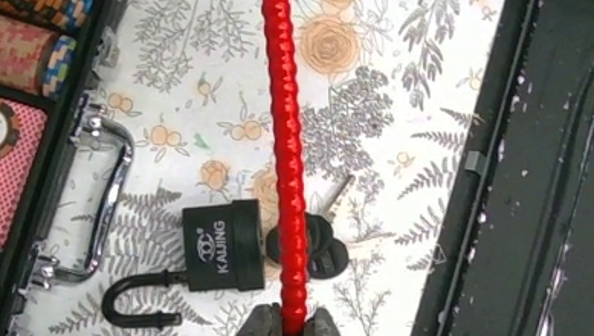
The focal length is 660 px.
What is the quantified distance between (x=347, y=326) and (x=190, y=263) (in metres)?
0.111

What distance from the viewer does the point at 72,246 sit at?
1.373 feet

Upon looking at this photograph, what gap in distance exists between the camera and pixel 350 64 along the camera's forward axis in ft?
1.487

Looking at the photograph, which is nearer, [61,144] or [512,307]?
[61,144]

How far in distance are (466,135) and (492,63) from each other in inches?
2.19

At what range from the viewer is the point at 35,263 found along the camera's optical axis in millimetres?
382

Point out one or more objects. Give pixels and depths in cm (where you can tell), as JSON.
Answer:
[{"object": "floral table cloth", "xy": [385, 35], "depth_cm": 45.9}, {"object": "open black case", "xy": [81, 95], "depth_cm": 39.8}, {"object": "red ribbed cable", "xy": [277, 66]}]

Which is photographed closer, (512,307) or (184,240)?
(184,240)

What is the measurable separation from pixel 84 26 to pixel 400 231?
235 mm

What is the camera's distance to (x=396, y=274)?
432 millimetres

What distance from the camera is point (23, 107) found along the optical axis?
1.343ft

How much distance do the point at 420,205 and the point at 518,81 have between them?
0.111 metres

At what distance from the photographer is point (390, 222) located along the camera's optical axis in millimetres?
438

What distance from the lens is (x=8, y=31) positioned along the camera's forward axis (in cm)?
39.2

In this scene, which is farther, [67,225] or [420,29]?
[420,29]

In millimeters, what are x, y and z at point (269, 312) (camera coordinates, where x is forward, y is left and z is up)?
(135, 6, -30)

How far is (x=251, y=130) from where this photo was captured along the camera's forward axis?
440 millimetres

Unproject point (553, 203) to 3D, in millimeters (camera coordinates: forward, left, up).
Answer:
(449, -176, -25)
